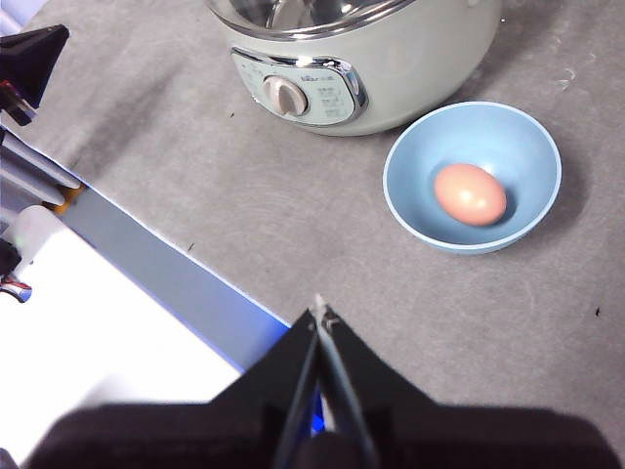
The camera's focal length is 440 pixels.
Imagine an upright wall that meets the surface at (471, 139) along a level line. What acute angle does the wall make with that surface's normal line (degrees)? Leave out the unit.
62
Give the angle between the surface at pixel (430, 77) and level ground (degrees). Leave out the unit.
89
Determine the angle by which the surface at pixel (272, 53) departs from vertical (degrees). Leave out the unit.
22
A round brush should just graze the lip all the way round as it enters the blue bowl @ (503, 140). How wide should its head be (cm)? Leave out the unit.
11.4
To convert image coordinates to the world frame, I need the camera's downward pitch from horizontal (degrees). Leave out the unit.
60
